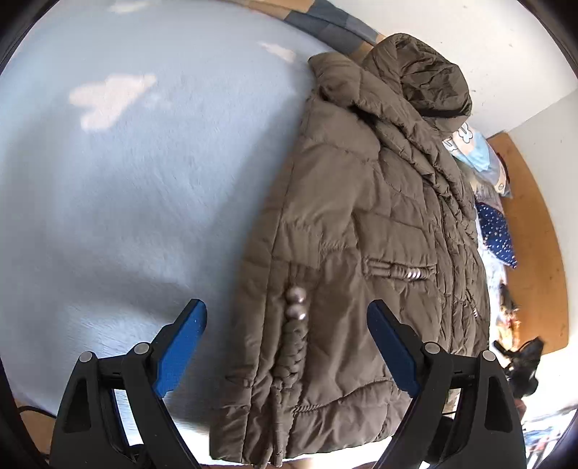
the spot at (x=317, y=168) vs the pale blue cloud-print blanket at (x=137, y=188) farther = The spot at (x=317, y=168).
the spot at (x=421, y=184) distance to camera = 25.7 cm.
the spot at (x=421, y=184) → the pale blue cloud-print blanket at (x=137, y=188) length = 31.4 cm.
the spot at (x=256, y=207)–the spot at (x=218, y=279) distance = 6.0 cm.
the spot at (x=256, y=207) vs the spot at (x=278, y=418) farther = The spot at (x=256, y=207).
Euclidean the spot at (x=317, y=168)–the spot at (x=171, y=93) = 15.3 cm.
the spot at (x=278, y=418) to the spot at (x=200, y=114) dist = 22.8 cm.
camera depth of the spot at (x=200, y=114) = 16.1 cm.
